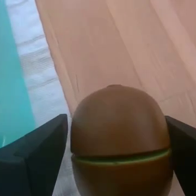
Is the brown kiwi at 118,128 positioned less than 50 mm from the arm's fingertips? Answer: yes
